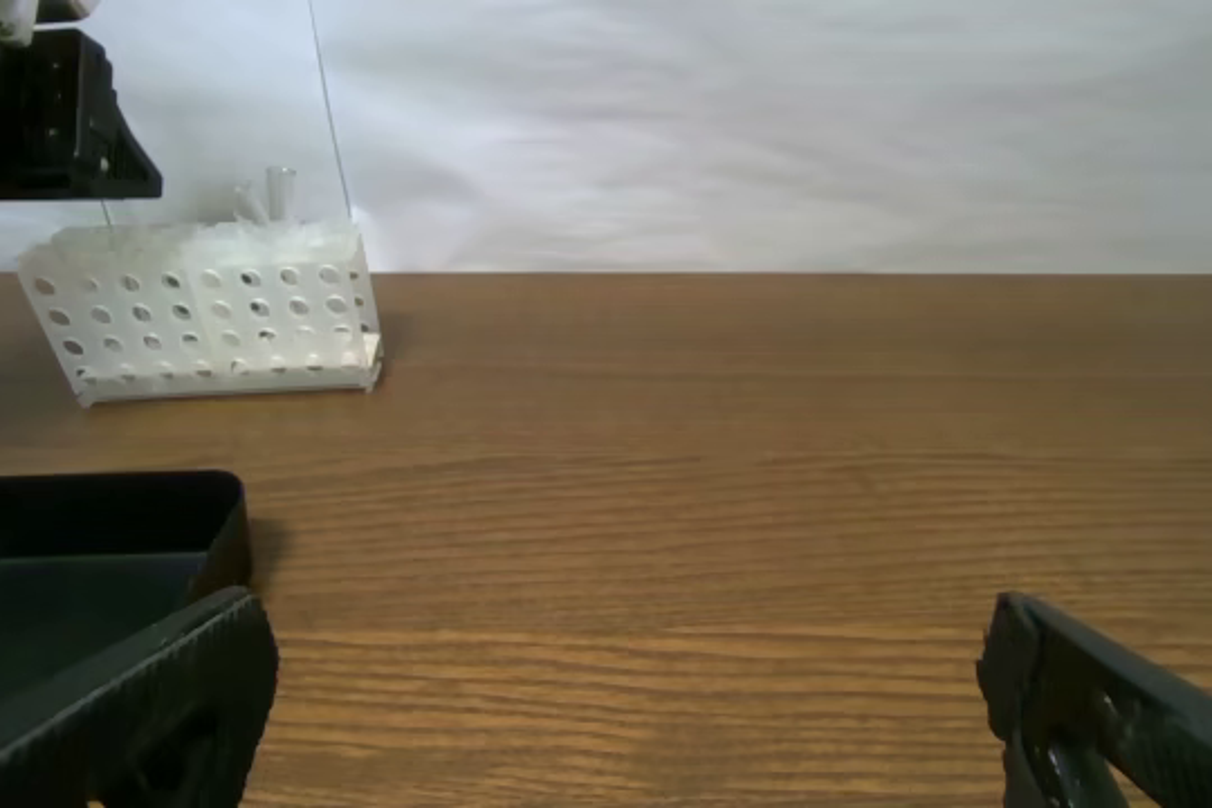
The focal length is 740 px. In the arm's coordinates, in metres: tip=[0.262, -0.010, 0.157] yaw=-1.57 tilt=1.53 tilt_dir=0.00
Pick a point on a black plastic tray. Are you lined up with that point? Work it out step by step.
Black plastic tray: at (106, 546)
Where the gripper would land if lowered vertically: below the picture
Gap right in the picture ≈ -0.241 m
Gap up in the picture ≈ 0.183 m
Picture right, in the arm's axes = (cos(yaw), sin(yaw)) = (cos(-1.57), sin(-1.57)) = (0.001, -1.000)
Picture up, in the arm's axes = (-sin(yaw), cos(yaw)) = (1.000, 0.001)
Move = gap right * picture right + gap up * picture up = -0.241 * (0.001, -1.000) + 0.183 * (1.000, 0.001) = (0.183, 0.241) m
Target = tip + move = (0.262, -0.010) + (0.183, 0.241) = (0.445, 0.231) m
Distance to move = sqrt(0.183^2 + 0.241^2) = 0.303 m
Lined up (within 0.02 m)? 0.303 >= 0.02, so no
